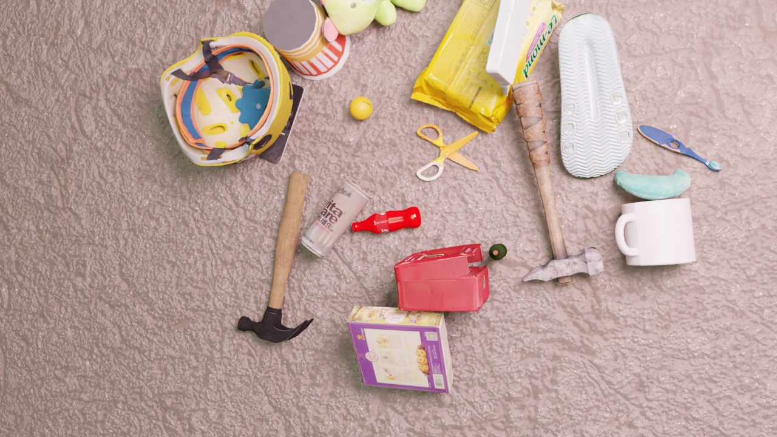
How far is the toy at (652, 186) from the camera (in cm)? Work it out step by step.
Edge pixels: (615, 182), (691, 181)
Real size parallel to the image plane ≈ 11.3 cm
Size in the image = √((691 − 615)² + (182 − 181)²) = 76 px
Focal length ≈ 560 px
Depth = focal length × real size / size in the image = 560 × 11.3 / 76 = 83.3 cm
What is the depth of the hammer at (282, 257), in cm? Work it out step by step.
Edge pixels: (309, 176), (254, 333)
Real size parallel to the image plane ≈ 29.9 cm
Size in the image = √((309 − 254)² + (333 − 176)²) = 166 px
Depth = focal length × real size / size in the image = 560 × 29.9 / 166 = 100.9 cm
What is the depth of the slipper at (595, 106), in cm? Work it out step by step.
Edge pixels: (593, 13), (597, 177)
Real size parallel to the image plane ≈ 24.9 cm
Size in the image = √((597 − 593)² + (177 − 13)²) = 164 px
Depth = focal length × real size / size in the image = 560 × 24.9 / 164 = 85.0 cm
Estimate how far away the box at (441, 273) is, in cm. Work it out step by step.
Edge pixels: (395, 277), (488, 277)
Real size parallel to the image plane ≈ 14.4 cm
Size in the image = 488 − 395 = 93 px
Depth = focal length × real size / size in the image = 560 × 14.4 / 93 = 86.7 cm
